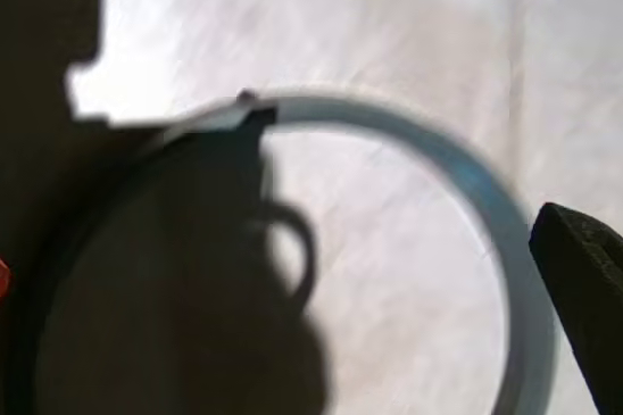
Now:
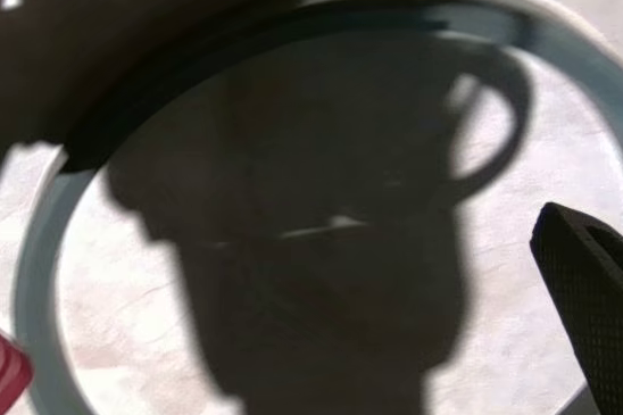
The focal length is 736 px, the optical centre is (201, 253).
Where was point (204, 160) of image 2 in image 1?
[151, 257]
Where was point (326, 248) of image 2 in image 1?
[261, 317]
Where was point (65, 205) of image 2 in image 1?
[39, 311]
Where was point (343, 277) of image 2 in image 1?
[279, 342]
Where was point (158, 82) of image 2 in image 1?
[108, 195]
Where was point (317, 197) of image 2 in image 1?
[246, 274]
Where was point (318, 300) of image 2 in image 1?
[262, 366]
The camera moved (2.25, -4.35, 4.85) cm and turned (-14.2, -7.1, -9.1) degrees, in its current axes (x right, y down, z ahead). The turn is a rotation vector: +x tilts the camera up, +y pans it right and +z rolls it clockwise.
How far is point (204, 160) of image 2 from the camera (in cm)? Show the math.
Match in image 1: (151, 257)
Lens distortion: small
Corrected for the turn = (151, 257) rotated by (14.2, 7.1, 9.1) degrees = (257, 71)
Shift in y = 71 − 160 = -89 px
Pixels from centre = 71 − 253 = -182 px
Depth = (focal length × move down − pixels from centre × move ahead) ÷ shift = (736 × (-4.35) − (-182) × 4.85) ÷ (-89) = (-3201.6 − (-882.7)) ÷ (-89) = -2318.9 ÷ (-89) = 26.1 cm
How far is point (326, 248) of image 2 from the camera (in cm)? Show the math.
Match in image 1: (261, 317)
Lens distortion: small
Corrected for the turn = (261, 317) rotated by (14.2, 7.1, 9.1) degrees = (359, 150)
Shift in y = 150 − 248 = -98 px
Pixels from centre = 150 − 253 = -103 px
Depth = (focal length × move down − pixels from centre × move ahead) ÷ shift = (736 × (-4.35) − (-103) × 4.85) ÷ (-98) = (-3201.6 − (-499.55)) ÷ (-98) = -2702.05 ÷ (-98) = 27.6 cm
